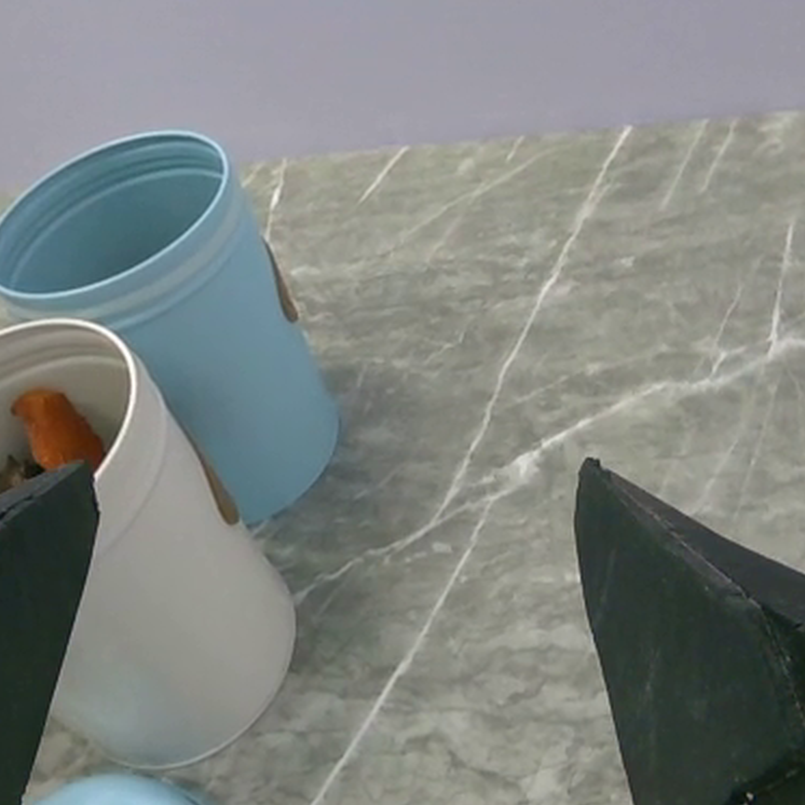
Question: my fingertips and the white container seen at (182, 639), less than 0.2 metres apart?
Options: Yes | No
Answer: Yes

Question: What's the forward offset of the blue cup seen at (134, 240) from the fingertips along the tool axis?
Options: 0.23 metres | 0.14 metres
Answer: 0.23 metres

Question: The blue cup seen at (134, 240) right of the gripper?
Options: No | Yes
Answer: No

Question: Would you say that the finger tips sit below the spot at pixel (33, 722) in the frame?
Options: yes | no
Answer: no

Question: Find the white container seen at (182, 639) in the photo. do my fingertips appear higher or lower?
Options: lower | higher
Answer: higher

